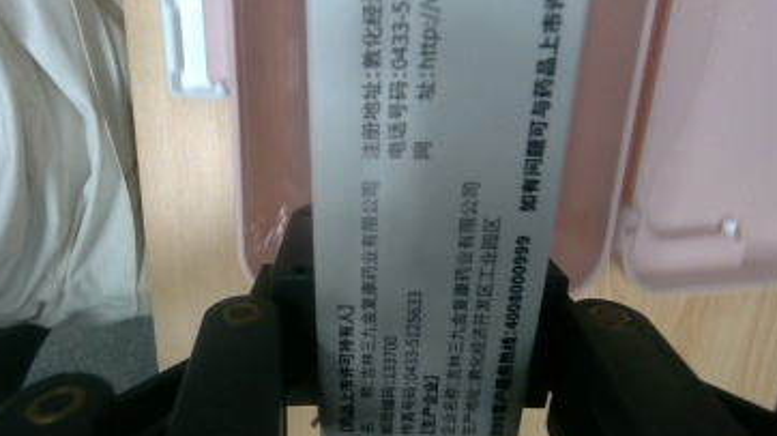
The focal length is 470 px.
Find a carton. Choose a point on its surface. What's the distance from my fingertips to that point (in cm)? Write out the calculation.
Where the fingertips would meet: pixel (387, 254), depth ≈ 11.2 cm
Carton: pixel (445, 177), depth ≈ 6.3 cm
Ahead = object depth - fingertip depth = 6.3 - 11.2 = -4.9 cm
Right of the fingertips ≈ 0.4 cm
Down from the fingertips ≈ -1.4 cm
Distance = √(ahead² + right² + down²) = √((-4.9)² + 0.4² + (-1.4)²) = 5.1 cm
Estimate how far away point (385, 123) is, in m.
0.060
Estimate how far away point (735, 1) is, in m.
0.228
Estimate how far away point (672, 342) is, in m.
0.362
